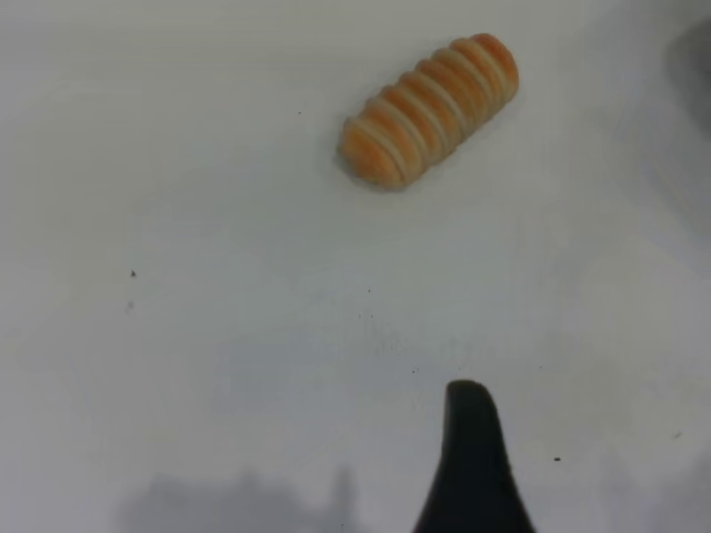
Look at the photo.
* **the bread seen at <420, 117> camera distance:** 46 cm
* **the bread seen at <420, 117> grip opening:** 6 cm
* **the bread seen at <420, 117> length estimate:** 14 cm
